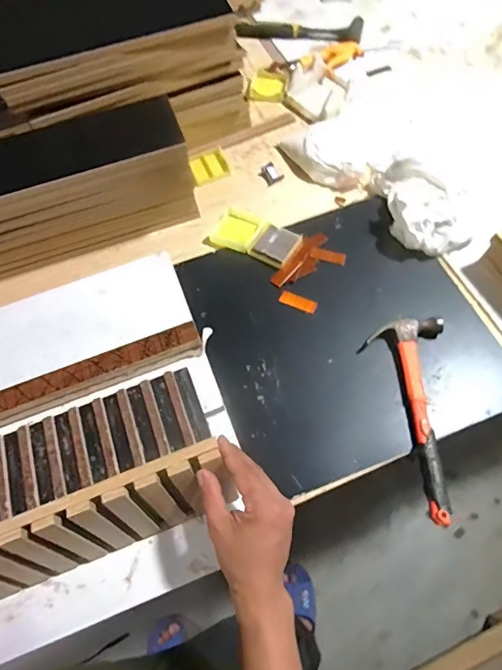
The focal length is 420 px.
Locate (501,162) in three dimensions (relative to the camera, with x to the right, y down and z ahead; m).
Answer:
(0.430, -0.295, 0.728)

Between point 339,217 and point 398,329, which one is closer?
point 398,329

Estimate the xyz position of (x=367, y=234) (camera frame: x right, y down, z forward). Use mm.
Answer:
(180, -156, 656)

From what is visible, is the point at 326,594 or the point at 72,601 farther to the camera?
the point at 326,594

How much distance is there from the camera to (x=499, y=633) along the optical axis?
966 mm

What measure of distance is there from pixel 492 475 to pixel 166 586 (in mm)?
1120

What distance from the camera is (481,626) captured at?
1.049 m

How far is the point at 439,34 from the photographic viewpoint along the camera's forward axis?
0.861 metres

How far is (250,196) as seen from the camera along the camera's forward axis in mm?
725

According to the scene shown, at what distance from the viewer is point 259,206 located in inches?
28.19

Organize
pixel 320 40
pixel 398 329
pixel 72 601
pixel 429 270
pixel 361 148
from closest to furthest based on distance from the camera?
pixel 72 601 → pixel 398 329 → pixel 429 270 → pixel 361 148 → pixel 320 40

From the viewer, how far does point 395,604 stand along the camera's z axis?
1103 millimetres

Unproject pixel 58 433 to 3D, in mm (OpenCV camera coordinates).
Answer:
(-232, 119, 512)

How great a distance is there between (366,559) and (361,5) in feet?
4.449

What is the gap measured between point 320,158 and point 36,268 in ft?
1.594

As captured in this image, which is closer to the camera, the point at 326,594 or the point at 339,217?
the point at 339,217

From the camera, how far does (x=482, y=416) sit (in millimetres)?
518

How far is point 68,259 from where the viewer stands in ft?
2.233

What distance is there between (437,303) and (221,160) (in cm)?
43.1

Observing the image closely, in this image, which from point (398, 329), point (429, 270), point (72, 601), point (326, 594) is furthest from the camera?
point (326, 594)

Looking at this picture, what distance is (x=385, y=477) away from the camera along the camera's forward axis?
3.947ft

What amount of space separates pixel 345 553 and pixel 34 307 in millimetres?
1018

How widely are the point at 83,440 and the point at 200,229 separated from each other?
0.368 metres
